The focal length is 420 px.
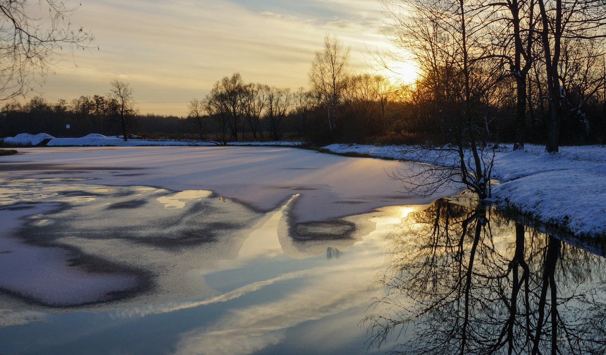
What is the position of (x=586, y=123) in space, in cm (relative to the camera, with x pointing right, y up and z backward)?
(1975, 377, -2925)

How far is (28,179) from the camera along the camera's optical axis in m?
16.6

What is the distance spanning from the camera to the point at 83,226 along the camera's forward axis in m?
8.30

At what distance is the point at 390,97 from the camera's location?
1414 centimetres

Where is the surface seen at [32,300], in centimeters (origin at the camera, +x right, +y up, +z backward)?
(-311, -141, -482)

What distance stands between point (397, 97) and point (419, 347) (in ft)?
29.2

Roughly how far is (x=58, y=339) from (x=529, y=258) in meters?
6.31

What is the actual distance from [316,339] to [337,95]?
139ft

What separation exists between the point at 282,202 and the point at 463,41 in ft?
21.0

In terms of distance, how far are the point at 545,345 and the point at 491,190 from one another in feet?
30.6

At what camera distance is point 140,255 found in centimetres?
648

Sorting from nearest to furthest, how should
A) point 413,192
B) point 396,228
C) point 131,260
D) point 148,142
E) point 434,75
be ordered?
point 131,260 < point 396,228 < point 434,75 < point 413,192 < point 148,142

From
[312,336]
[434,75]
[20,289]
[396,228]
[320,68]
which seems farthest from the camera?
[320,68]

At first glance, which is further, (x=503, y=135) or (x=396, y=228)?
(x=503, y=135)

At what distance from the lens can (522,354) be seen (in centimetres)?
374

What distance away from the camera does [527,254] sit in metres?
6.68

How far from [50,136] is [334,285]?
265ft

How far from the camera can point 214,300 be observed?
4.86m

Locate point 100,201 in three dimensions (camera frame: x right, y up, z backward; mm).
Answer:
(-5387, -646, -11164)

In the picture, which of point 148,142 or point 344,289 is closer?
point 344,289

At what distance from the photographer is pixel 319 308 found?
463cm

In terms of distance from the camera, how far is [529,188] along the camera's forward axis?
1071 cm

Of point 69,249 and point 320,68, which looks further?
point 320,68
